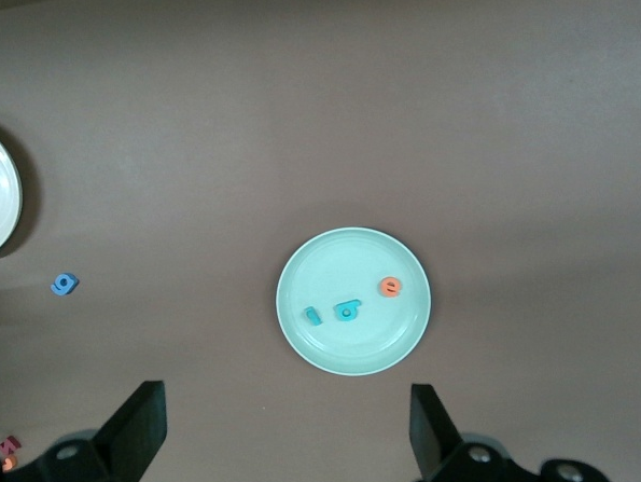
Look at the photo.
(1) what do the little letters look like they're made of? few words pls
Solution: Plastic or foam
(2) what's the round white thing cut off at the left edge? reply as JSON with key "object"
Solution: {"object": "plate or shallow dish"}
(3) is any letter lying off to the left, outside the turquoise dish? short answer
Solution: Yes, a blue one
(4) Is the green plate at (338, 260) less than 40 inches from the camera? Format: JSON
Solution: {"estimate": true}
